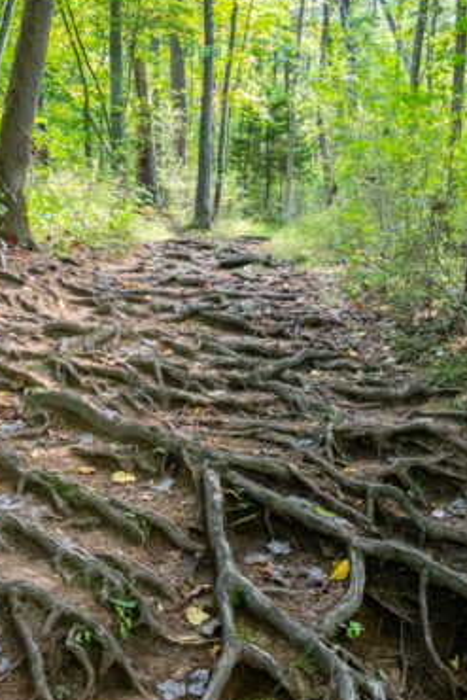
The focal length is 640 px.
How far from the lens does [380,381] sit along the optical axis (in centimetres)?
631

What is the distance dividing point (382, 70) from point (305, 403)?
6.46 m

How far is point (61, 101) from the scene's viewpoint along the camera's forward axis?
2092 centimetres

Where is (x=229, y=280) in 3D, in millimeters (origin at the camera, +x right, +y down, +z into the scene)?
(-72, -1096, 10425)

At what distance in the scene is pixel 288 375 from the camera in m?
6.42

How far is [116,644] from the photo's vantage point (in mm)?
3104

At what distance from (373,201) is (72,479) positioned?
6.72m

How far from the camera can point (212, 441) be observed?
16.3 feet

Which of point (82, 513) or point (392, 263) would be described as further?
point (392, 263)

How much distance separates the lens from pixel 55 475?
4.29 meters

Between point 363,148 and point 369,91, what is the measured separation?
41.0 inches

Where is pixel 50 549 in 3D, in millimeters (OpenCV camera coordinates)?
(-1081, 1177, 3657)

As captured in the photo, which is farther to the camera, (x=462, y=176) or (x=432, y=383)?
(x=462, y=176)

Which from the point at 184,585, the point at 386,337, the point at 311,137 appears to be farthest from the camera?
the point at 311,137

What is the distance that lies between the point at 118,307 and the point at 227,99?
11.9m

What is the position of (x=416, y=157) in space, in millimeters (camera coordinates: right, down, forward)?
(2363, -2468, 8613)

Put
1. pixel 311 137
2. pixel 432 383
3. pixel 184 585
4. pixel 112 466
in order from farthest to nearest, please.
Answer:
1. pixel 311 137
2. pixel 432 383
3. pixel 112 466
4. pixel 184 585

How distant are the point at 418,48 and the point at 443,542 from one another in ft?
53.8

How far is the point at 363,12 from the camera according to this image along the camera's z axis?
3214 centimetres

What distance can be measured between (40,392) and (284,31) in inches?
728

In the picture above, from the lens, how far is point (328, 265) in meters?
12.4

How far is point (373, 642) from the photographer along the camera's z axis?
344 centimetres

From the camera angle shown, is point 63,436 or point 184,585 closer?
point 184,585
